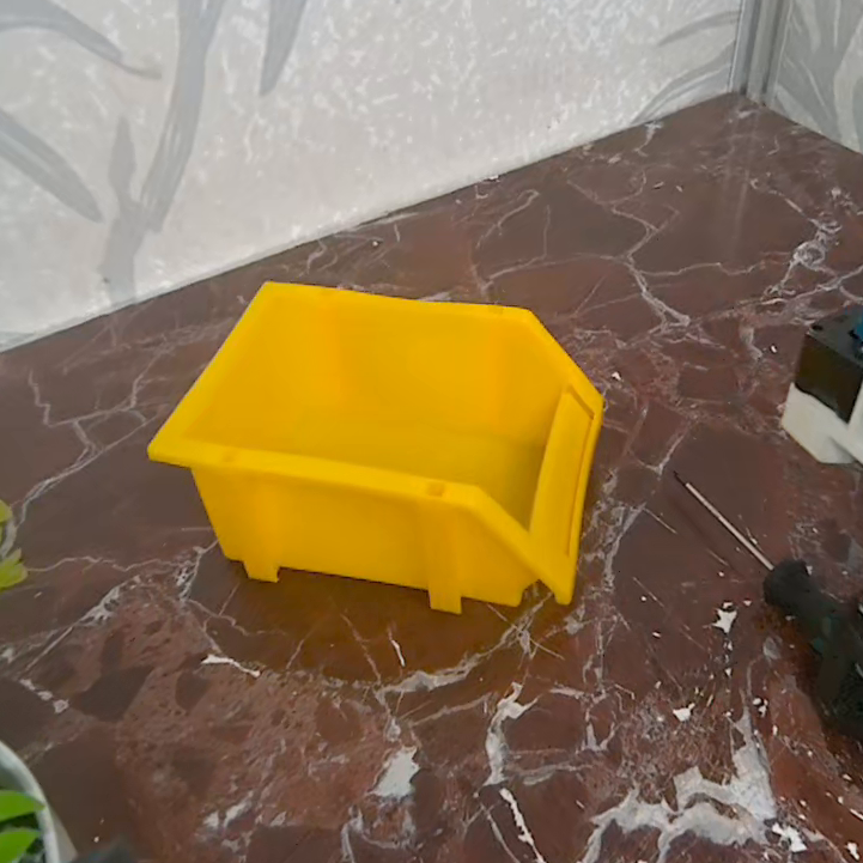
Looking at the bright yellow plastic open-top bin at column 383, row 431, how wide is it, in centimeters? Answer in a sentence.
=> The width of the bright yellow plastic open-top bin at column 383, row 431 is 12.9cm.
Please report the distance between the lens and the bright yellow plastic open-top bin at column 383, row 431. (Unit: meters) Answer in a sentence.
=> Looking through the camera, the bright yellow plastic open-top bin at column 383, row 431 is about 0.448m away.
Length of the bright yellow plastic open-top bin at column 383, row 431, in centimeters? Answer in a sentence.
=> The overall length of the bright yellow plastic open-top bin at column 383, row 431 works out to 18.6cm.
